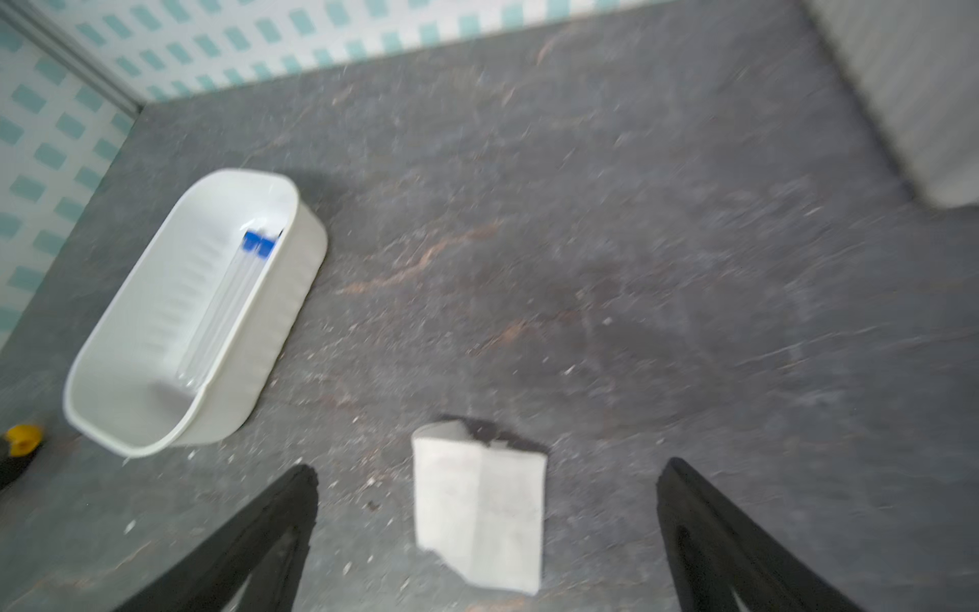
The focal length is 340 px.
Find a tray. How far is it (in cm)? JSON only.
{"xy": [277, 319], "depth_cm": 31.9}
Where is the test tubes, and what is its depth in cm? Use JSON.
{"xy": [227, 302], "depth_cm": 37.5}
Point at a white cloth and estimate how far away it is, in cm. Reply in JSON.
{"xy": [480, 514], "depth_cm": 24.7}
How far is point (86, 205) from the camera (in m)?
0.532
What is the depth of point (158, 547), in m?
0.294
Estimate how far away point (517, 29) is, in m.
0.441
